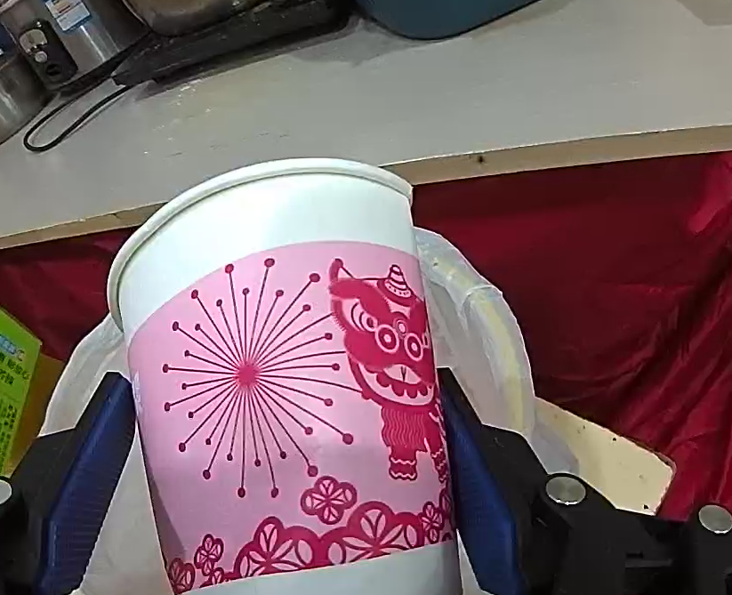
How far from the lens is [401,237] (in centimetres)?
11.2

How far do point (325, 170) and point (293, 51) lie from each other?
0.430 m

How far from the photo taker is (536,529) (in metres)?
0.077

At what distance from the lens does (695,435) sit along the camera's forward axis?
551 millimetres

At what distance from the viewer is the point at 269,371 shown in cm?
9.2

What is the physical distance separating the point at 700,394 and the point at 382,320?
23.96 inches

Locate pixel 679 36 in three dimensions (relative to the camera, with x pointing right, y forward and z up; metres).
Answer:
(0.213, 0.289, 0.160)

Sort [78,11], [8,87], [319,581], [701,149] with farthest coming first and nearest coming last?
[8,87]
[78,11]
[701,149]
[319,581]

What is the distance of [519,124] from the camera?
28.8cm

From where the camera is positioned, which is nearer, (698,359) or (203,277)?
(203,277)

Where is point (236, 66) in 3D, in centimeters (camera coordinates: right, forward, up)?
(-12.6, 50.7, 23.1)

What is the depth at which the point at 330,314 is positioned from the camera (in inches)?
3.79

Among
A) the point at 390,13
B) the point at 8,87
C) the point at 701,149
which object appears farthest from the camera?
the point at 8,87

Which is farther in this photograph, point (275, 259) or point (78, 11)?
point (78, 11)

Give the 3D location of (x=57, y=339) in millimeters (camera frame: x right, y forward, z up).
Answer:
(-476, 765, -74)

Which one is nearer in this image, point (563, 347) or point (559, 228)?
point (559, 228)

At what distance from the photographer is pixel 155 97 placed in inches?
21.38

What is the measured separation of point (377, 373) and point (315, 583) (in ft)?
0.123

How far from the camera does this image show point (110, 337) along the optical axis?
294mm

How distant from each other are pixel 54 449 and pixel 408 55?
38.2 cm

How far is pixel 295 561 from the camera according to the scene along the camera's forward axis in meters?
0.082

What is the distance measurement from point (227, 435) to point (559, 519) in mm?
56

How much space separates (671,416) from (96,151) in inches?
28.42
